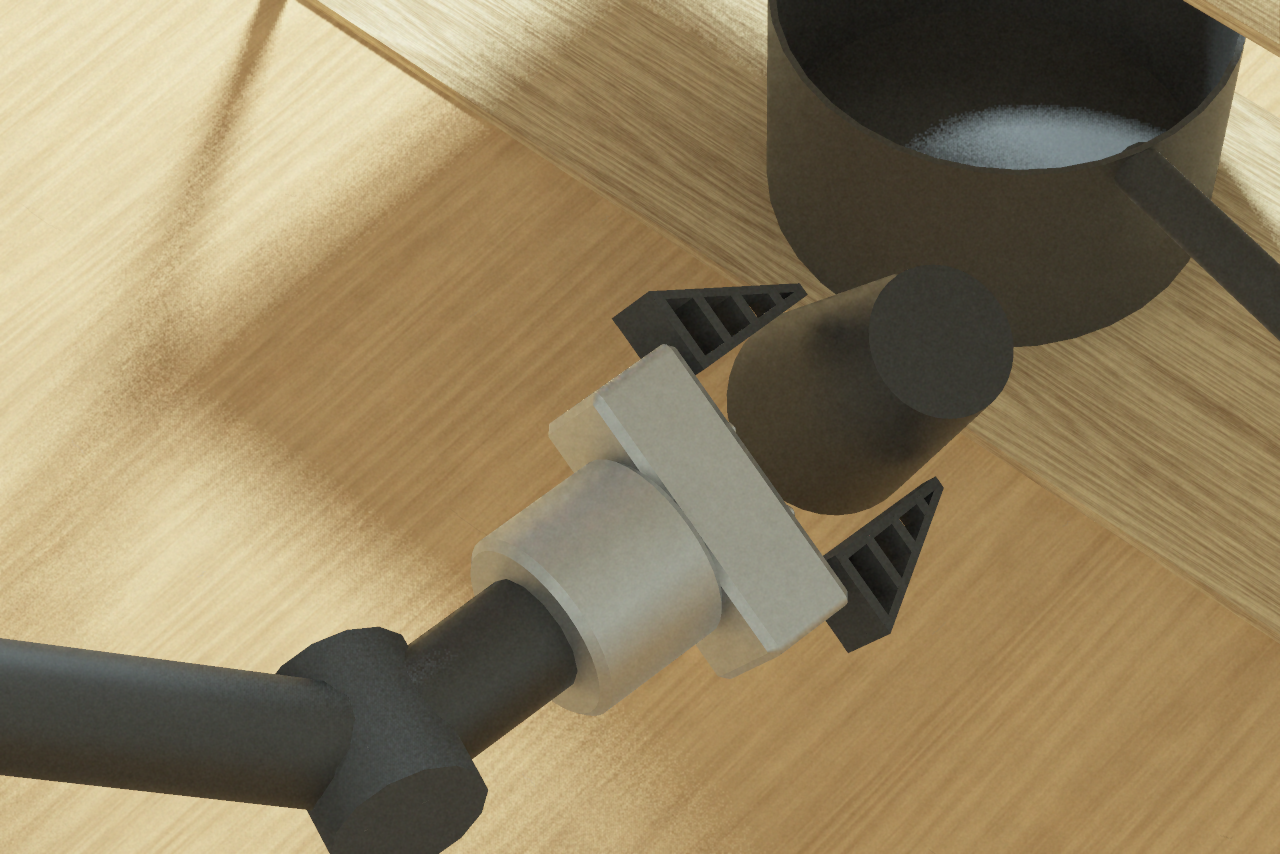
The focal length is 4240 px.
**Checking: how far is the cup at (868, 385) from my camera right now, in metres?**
about 1.41 m

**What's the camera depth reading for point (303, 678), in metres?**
about 1.34 m

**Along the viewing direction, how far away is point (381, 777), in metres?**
about 1.32 m

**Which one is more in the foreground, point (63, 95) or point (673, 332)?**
point (673, 332)

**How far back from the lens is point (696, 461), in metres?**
about 1.40 m

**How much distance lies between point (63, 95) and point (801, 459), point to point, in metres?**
about 0.55 m

